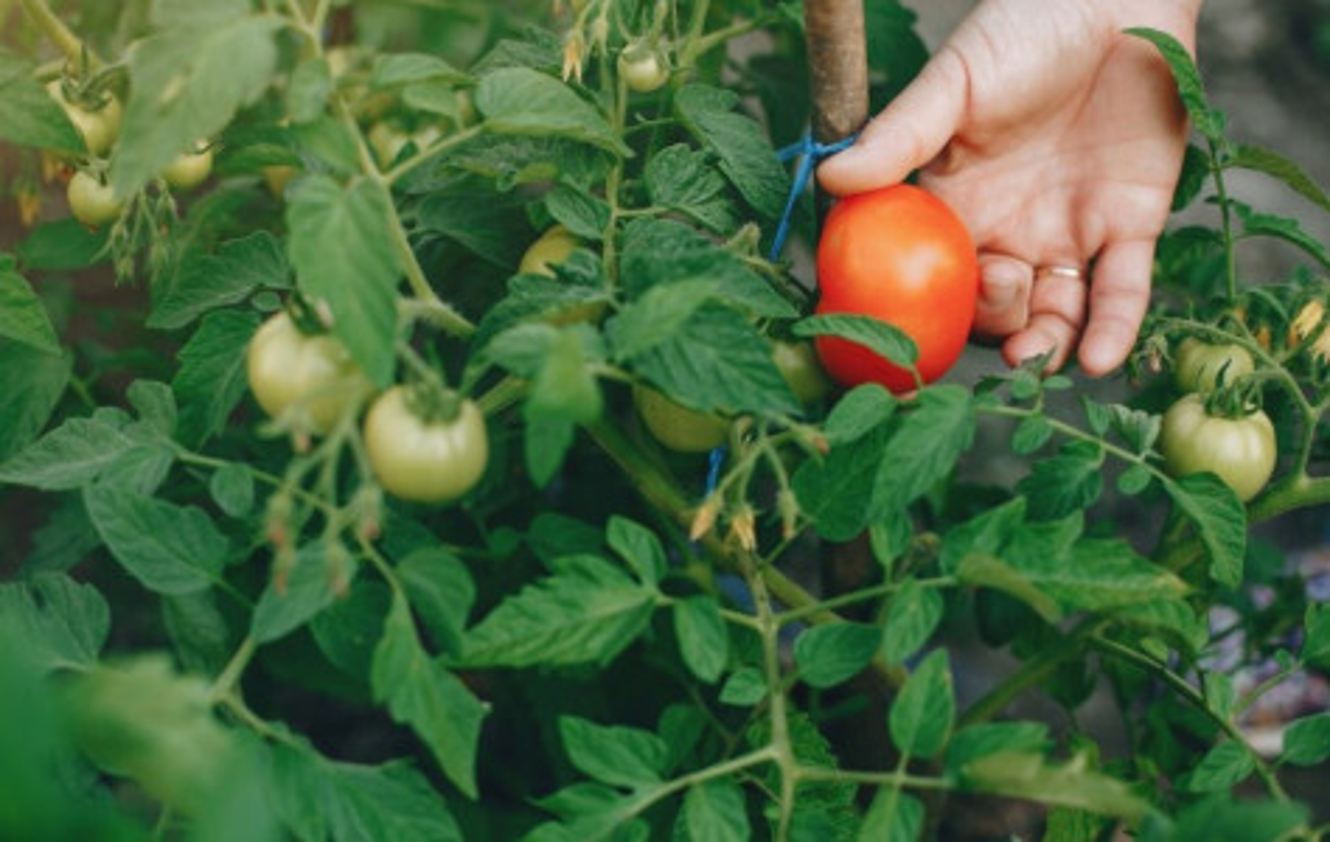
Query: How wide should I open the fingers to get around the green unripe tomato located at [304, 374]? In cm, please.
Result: 3.9
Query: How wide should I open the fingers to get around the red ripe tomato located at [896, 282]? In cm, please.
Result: 6.3
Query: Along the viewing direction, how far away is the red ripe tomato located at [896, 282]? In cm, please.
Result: 80.6
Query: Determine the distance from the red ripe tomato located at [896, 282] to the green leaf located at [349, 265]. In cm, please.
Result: 24.9
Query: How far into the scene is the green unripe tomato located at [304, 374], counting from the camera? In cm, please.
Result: 67.2
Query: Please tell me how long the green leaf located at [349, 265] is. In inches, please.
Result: 2.6
